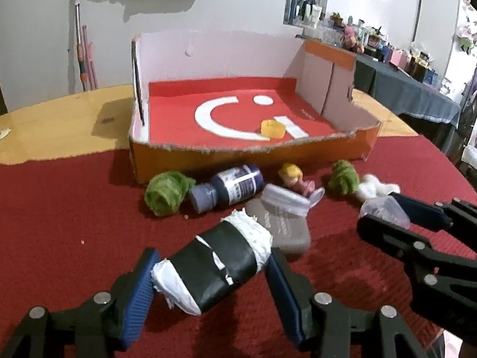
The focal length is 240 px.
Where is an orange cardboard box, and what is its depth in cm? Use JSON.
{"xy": [206, 89], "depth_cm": 35.8}
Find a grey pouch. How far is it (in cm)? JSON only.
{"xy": [289, 231], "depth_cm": 15.6}
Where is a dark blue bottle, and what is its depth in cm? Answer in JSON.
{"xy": [234, 185], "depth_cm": 18.0}
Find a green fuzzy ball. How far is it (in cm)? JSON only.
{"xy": [343, 184], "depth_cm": 19.5}
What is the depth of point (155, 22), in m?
0.983
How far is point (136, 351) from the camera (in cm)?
11.1
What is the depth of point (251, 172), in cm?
18.7
